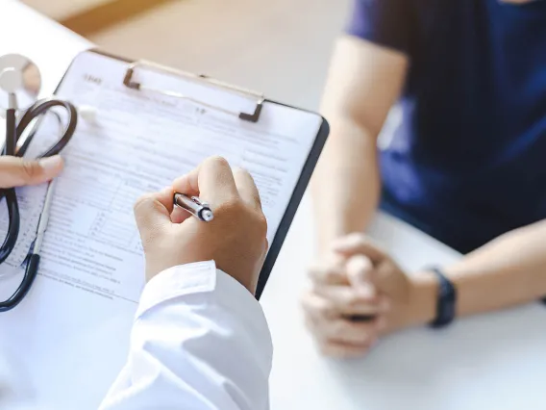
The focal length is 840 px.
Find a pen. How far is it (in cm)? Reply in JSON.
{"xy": [194, 207], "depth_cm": 69.4}
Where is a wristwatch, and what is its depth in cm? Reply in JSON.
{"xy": [444, 300], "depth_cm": 85.9}
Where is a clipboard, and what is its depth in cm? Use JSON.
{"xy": [244, 118], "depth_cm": 81.7}
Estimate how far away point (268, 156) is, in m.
0.797
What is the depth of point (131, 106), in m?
0.836
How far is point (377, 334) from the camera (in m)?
0.827
